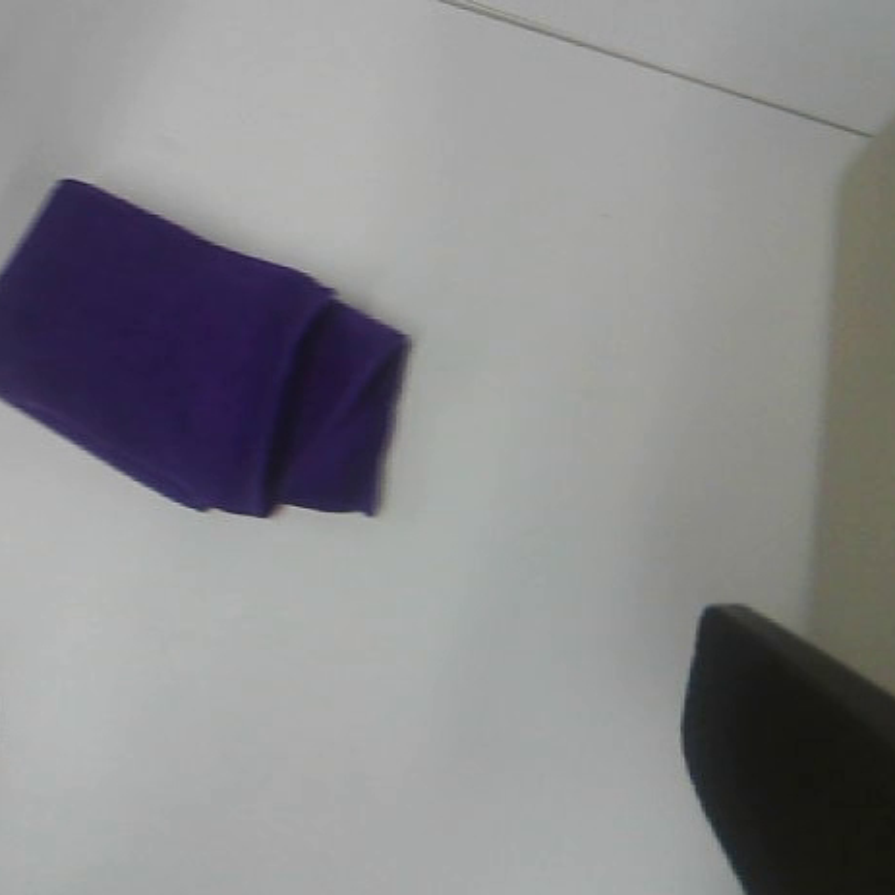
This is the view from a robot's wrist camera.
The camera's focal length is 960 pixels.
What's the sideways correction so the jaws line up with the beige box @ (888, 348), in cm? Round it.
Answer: 24 centimetres right
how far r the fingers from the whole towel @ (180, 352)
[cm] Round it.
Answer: Roughly 35 centimetres
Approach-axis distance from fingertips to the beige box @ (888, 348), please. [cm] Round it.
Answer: Roughly 29 centimetres
